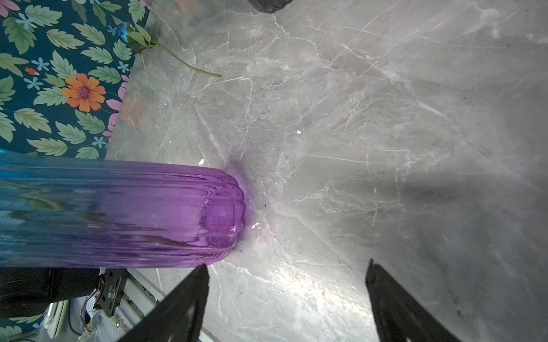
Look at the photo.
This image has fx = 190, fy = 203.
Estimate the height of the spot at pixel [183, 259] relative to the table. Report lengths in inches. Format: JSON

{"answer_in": 2.5}

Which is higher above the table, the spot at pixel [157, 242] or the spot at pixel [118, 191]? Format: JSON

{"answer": "spot at pixel [118, 191]"}

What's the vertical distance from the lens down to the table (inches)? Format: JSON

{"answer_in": 7.1}

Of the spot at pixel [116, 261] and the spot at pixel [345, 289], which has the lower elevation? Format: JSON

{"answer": "spot at pixel [345, 289]"}

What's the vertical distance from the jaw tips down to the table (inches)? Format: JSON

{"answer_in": 3.6}

